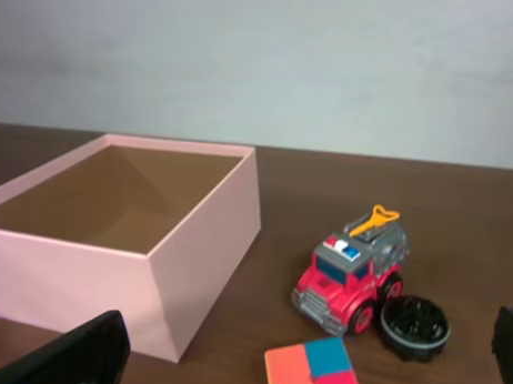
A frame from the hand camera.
Q1. If the image were mistakenly rotated 180 degrees, which side of centre would the red toy truck land on, left or right?
A1. left

Q2. Gust hitting the red toy truck on its centre-facing side: would it move right or left in the photo?
A2. right

